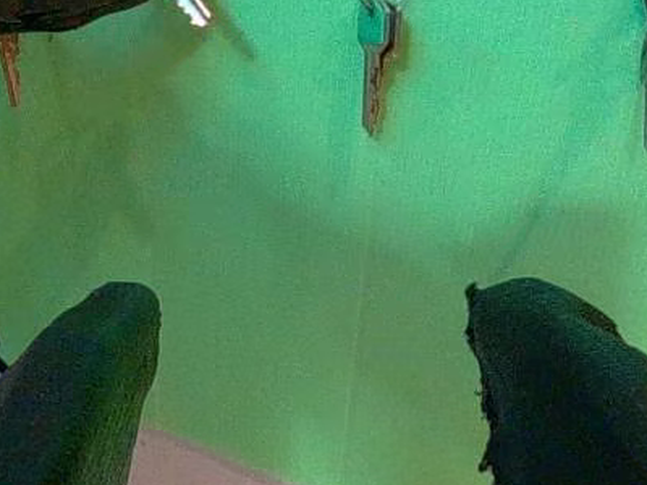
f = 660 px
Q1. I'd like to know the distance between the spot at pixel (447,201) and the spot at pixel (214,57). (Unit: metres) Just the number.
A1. 0.115

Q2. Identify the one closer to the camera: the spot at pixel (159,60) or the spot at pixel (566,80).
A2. spot at pixel (566,80)

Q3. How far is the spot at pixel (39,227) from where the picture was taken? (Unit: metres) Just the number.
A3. 0.365

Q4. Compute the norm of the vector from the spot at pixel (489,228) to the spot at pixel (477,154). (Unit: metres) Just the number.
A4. 0.031

